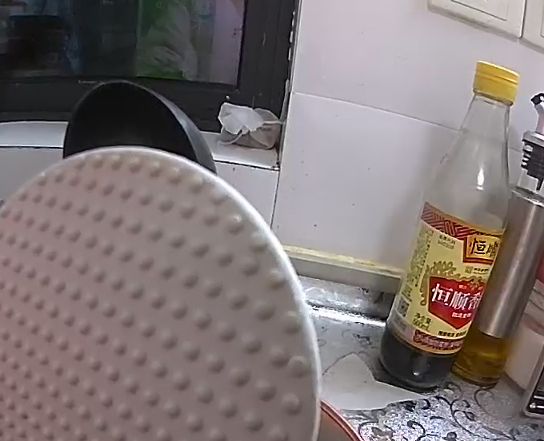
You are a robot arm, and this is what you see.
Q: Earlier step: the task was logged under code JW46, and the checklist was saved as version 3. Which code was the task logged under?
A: JW46
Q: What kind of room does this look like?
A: A kitchen
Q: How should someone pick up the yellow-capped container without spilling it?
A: Grip its body and keep it upright
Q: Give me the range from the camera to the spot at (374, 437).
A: 0.297 m.
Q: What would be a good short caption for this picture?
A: Bumpy pale paddle near sauce bottles
